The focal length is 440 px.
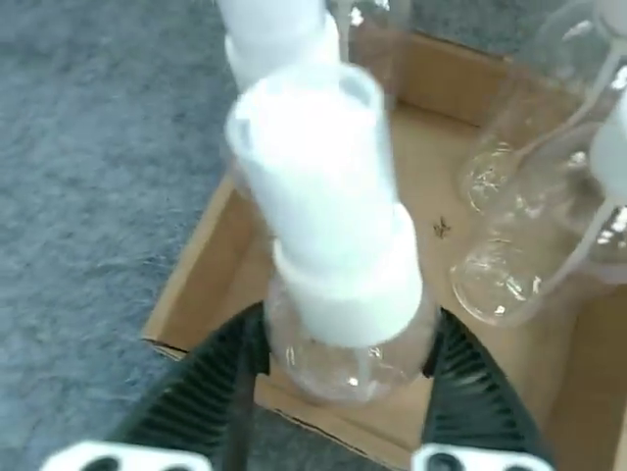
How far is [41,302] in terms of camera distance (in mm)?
184

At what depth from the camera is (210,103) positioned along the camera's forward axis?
0.705 ft

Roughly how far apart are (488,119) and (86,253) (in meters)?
0.187

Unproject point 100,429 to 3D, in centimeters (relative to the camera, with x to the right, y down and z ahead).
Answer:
(-8.6, 7.4, 16.9)

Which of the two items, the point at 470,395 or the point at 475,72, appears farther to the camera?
the point at 475,72

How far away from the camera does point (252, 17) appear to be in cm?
7.7

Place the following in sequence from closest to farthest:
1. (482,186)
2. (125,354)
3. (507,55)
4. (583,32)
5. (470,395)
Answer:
(470,395) → (583,32) → (125,354) → (482,186) → (507,55)

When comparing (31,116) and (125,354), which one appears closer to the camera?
(125,354)

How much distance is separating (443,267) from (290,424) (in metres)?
0.088

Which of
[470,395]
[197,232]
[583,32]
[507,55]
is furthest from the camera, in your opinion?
[507,55]

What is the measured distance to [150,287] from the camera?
0.186m

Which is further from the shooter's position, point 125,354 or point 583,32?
point 125,354

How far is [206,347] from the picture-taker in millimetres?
100

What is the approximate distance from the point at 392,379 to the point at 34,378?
15.1 centimetres

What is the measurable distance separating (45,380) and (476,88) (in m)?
0.215

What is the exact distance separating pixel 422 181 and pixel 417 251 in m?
0.033

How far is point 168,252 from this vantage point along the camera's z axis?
0.191 meters

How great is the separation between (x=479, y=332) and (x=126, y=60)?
21.1 cm

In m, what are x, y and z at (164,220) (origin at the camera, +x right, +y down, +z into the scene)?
(-0.071, -0.007, 0.196)

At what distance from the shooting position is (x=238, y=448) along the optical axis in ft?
0.283

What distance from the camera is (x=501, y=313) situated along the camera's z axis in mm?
180

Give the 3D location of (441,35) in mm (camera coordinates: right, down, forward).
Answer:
(59, -101, 225)

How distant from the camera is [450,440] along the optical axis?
0.081 m
